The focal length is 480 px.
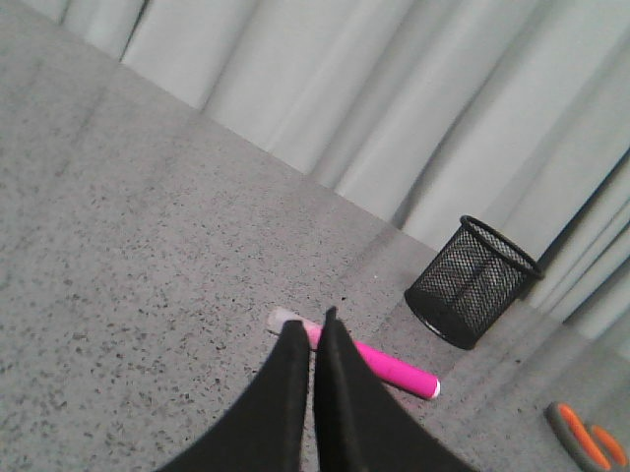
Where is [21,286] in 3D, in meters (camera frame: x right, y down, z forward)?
(-0.134, 0.032, 0.223)

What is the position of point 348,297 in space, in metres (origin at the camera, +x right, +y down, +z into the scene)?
(0.028, 0.067, 0.403)

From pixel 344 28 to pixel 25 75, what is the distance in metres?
0.327

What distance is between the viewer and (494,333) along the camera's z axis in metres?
0.528

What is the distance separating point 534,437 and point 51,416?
1.140 ft

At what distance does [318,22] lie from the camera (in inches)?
22.62

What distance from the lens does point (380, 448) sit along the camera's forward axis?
0.065 metres

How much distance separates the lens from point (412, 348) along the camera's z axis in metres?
0.391

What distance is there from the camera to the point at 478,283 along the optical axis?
416mm

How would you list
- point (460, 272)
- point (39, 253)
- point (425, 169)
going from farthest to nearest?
point (425, 169) → point (460, 272) → point (39, 253)

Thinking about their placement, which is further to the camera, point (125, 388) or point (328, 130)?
point (328, 130)

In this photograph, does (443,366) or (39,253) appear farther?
(443,366)

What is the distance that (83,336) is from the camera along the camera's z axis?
0.219 m

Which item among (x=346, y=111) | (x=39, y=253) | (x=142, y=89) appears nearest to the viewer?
(x=39, y=253)

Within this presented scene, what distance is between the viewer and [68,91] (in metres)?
0.426

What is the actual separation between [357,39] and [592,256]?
0.474 meters

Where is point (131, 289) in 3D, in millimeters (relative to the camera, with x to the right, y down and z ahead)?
(-99, 39, 261)

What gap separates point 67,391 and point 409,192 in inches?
21.17

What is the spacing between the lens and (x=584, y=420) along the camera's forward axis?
466 millimetres

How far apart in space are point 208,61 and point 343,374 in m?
0.547

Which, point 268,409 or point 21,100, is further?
point 21,100

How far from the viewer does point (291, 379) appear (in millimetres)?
84

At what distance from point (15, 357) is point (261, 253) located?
202 millimetres
